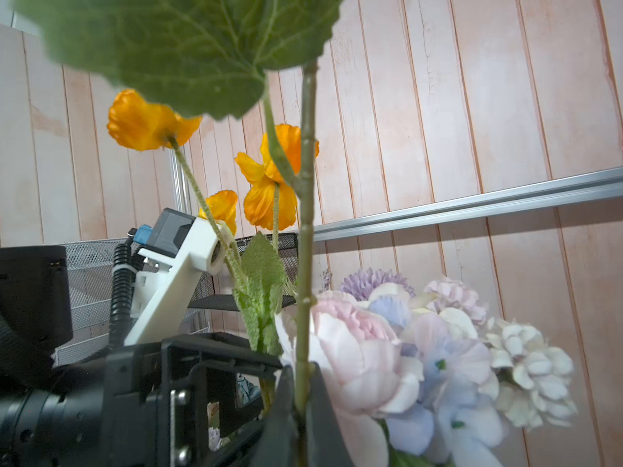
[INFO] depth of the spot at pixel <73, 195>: 62.1 centimetres
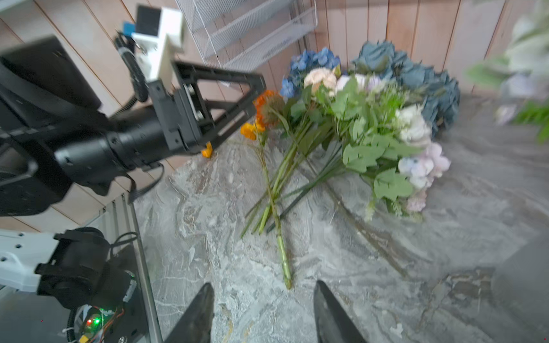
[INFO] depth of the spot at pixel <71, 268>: 28.5 centimetres
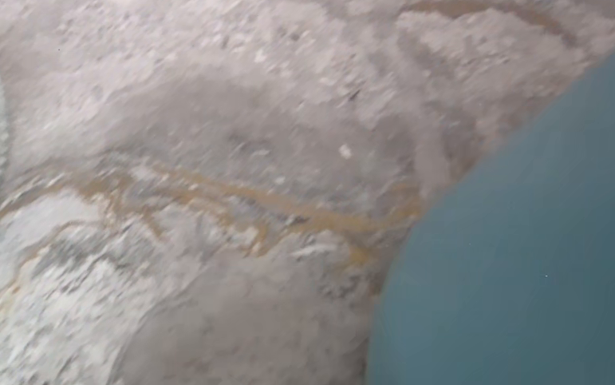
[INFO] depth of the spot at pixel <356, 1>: 15.1 centimetres
